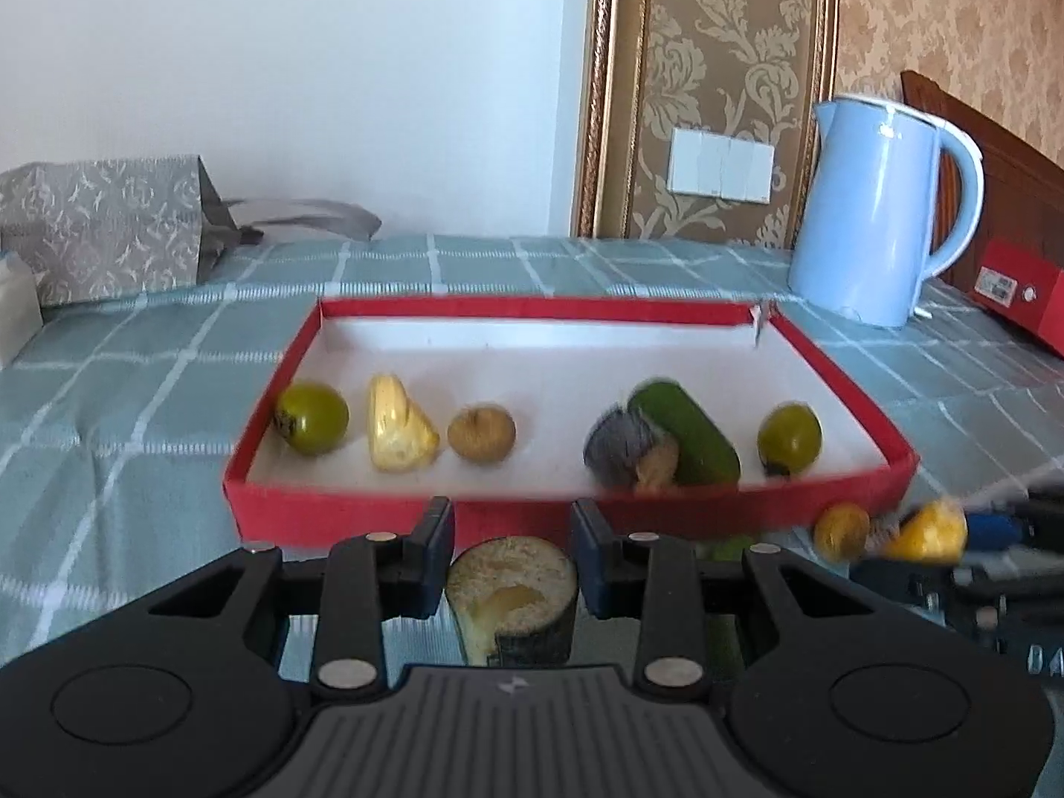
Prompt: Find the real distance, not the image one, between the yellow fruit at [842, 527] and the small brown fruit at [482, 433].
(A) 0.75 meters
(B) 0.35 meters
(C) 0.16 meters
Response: (C) 0.16 meters

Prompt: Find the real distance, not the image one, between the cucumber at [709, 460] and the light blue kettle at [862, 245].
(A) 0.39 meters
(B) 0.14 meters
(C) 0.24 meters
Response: (A) 0.39 meters

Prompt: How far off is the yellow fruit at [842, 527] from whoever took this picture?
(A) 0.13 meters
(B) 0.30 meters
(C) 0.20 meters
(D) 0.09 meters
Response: (C) 0.20 meters

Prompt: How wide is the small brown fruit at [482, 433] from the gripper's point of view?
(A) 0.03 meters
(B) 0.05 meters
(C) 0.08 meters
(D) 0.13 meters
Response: (A) 0.03 meters

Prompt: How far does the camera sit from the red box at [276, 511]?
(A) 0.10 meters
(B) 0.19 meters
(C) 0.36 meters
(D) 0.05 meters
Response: (B) 0.19 meters

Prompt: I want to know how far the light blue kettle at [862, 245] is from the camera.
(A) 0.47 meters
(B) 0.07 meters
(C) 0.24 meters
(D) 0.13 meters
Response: (A) 0.47 meters

